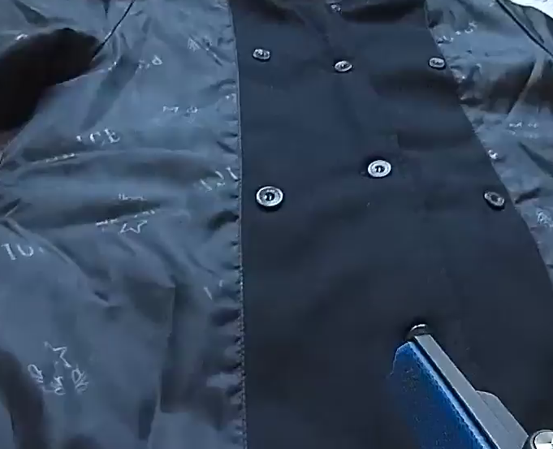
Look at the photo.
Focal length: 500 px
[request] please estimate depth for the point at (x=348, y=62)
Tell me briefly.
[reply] The camera is separated from the point at (x=348, y=62) by 40.7 cm.
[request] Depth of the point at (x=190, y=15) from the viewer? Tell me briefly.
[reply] The z-distance from the camera to the point at (x=190, y=15) is 40.3 cm.
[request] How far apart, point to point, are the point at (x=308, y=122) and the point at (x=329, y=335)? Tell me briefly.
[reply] A string stretched from the point at (x=308, y=122) to the point at (x=329, y=335) would measure 16.5 cm.
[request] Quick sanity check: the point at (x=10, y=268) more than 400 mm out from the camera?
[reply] no
